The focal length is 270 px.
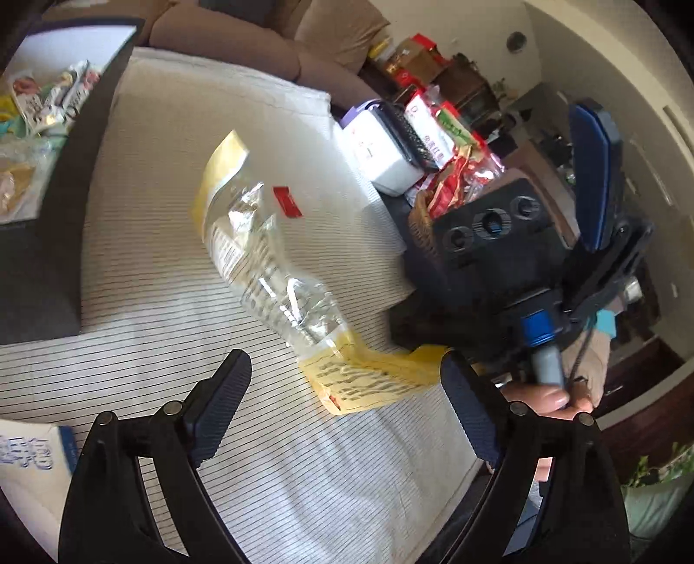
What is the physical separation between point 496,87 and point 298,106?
3.032m

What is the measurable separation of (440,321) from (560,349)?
82 millimetres

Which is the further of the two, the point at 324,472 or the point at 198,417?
the point at 324,472

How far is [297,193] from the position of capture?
13.85 inches

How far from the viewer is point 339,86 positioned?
102.2cm

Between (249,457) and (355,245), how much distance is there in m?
0.301

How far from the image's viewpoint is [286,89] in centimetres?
46.8

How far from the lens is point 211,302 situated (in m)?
0.203

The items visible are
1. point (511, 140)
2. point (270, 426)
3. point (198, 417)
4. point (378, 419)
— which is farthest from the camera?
point (511, 140)

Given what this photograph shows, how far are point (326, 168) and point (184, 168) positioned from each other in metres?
0.260

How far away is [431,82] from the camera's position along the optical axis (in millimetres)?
1833

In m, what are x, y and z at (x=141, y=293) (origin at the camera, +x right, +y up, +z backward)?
(-0.156, -0.010, -0.162)

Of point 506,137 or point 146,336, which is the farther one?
point 506,137

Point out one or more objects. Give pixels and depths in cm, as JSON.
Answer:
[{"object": "striped desk", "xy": [143, 304], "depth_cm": 16.0}, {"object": "red tag", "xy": [286, 201], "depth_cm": 32.9}]

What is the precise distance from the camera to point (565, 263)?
11.7 centimetres

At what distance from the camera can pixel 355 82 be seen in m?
1.120

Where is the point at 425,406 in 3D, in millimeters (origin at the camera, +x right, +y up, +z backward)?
(106, -166, -313)

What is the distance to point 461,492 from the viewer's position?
0.896ft
